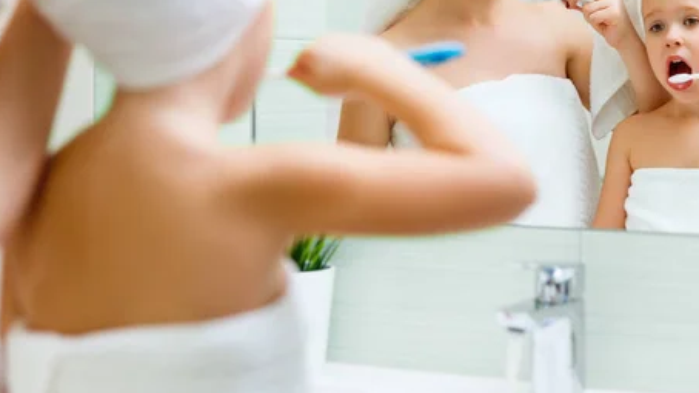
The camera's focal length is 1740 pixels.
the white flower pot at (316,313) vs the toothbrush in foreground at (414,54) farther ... the white flower pot
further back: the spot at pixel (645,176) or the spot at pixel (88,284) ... the spot at pixel (645,176)
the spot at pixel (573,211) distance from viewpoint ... 1.85 m
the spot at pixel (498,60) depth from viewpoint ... 1.86 m
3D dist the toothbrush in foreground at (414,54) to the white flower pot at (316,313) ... 0.65 m
